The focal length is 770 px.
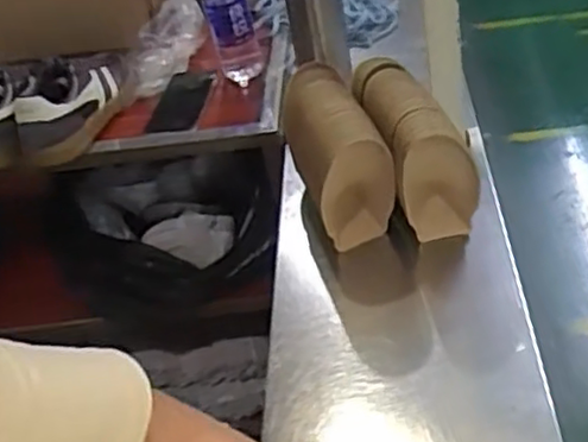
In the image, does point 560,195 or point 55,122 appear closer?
point 560,195

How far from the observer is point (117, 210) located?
55.91 inches

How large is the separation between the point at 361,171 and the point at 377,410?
0.255 m

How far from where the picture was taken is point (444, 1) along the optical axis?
0.837 m

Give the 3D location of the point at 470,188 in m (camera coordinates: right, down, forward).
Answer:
(0.198, -0.036, 0.843)

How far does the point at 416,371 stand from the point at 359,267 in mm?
177

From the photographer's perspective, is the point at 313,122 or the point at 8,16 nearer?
the point at 313,122

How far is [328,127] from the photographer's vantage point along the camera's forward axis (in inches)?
33.06

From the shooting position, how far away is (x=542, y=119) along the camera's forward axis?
113.0cm

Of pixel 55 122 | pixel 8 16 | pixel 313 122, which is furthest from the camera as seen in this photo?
pixel 8 16

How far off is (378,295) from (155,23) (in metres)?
0.629

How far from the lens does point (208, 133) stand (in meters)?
1.083

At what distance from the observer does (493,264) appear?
81.7 centimetres

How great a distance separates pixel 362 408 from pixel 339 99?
0.333 m

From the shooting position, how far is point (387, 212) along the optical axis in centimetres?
89.4

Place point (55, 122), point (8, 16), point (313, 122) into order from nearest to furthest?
point (313, 122), point (55, 122), point (8, 16)

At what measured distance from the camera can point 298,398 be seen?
0.759 m

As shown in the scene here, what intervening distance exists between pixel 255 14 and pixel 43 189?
0.494m

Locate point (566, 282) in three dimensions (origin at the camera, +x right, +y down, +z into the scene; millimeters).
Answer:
(305, 70, 837)

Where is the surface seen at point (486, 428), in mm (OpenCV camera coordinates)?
(175, 187, 694)

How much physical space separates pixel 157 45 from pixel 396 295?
0.626 metres

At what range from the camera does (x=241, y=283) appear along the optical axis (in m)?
1.286
